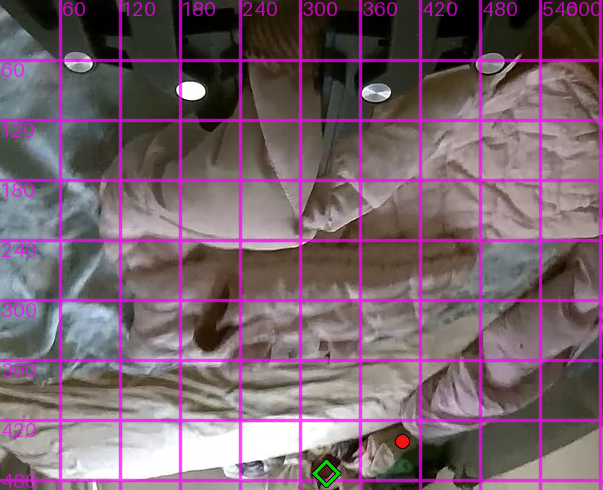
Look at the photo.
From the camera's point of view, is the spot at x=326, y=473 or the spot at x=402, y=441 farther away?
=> the spot at x=326, y=473
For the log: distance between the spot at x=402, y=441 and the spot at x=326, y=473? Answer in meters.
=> 0.64m
